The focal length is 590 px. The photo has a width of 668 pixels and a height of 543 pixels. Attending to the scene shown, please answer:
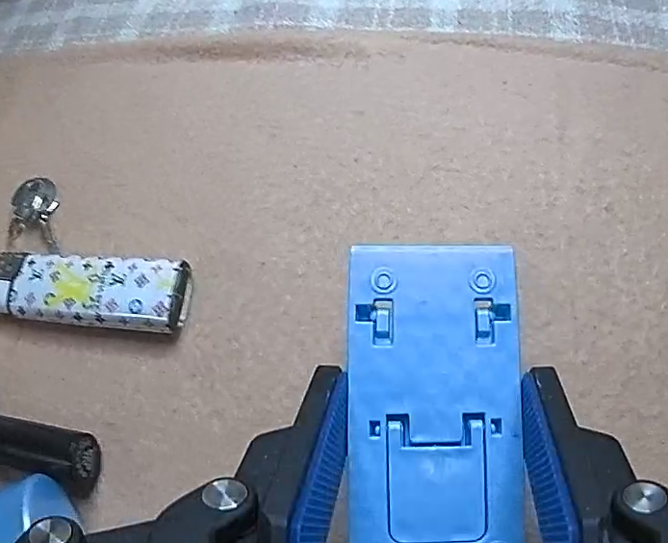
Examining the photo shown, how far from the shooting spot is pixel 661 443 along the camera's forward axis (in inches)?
5.35

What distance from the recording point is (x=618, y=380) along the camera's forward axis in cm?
14.6

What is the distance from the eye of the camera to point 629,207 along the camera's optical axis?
16.6 cm

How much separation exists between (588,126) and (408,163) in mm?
62

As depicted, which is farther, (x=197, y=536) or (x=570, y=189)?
(x=570, y=189)

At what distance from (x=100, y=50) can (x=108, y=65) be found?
0.013 m

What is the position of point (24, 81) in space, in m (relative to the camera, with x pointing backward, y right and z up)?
(-0.253, -0.155, 0.088)

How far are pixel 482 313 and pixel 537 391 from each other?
2.2cm

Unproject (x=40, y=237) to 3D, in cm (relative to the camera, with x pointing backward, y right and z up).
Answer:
(-20.7, -11.2, 1.1)

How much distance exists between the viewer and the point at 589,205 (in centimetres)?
16.9

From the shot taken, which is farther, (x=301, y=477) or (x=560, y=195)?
(x=560, y=195)

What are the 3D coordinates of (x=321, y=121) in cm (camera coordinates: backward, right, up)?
(-20.2, -0.5, 5.1)

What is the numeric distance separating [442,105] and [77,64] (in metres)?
0.171

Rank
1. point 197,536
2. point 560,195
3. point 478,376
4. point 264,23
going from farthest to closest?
point 264,23
point 560,195
point 478,376
point 197,536

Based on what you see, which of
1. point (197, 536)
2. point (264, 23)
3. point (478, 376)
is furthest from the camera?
point (264, 23)

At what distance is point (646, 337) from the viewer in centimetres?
14.9

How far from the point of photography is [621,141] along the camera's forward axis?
176mm

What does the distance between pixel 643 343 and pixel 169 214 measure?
0.509 feet

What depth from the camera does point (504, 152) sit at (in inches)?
7.20

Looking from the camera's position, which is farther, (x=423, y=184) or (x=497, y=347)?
(x=423, y=184)

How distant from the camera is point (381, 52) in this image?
0.211m

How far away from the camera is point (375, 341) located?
125mm

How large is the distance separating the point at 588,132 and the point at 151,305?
149 millimetres
